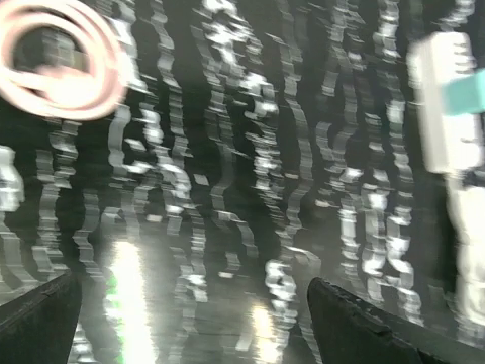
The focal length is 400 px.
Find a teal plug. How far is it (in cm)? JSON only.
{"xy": [476, 93], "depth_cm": 42.1}
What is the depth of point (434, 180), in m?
0.49
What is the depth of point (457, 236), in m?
0.51
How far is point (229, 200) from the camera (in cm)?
38.8
